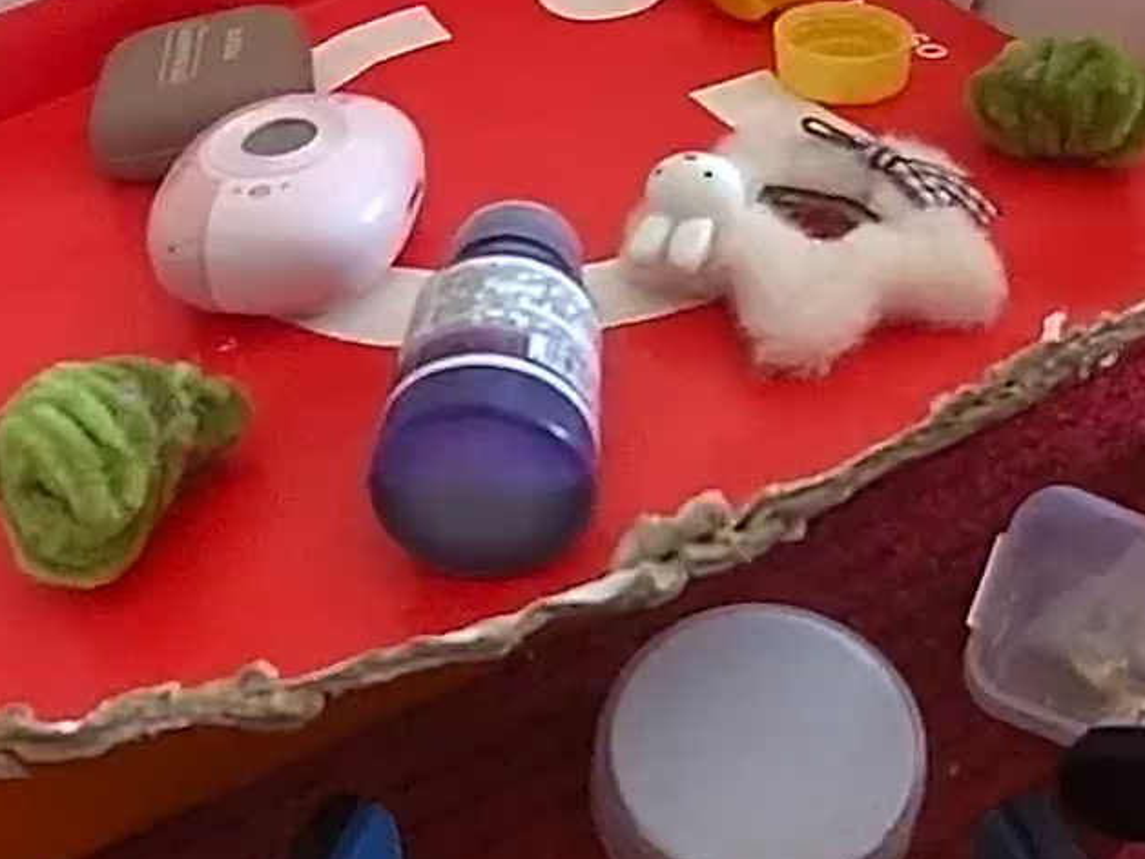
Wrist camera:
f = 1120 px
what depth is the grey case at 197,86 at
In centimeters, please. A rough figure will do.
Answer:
The range from the camera to the grey case at 197,86 is 19cm.
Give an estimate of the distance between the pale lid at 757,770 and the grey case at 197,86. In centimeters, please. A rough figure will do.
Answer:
The estimated distance from the grey case at 197,86 to the pale lid at 757,770 is 17cm.
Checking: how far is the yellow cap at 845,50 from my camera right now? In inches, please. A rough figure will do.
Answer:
The yellow cap at 845,50 sits 9in from the camera.
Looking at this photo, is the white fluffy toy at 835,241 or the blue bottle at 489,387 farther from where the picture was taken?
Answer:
In this photo, of the white fluffy toy at 835,241 and the blue bottle at 489,387, the more distant one is the white fluffy toy.
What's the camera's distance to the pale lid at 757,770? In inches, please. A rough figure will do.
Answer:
The pale lid at 757,770 has a depth from the camera of 5in.
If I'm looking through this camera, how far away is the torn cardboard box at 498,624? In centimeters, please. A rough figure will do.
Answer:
The torn cardboard box at 498,624 is at a depth of 9cm.
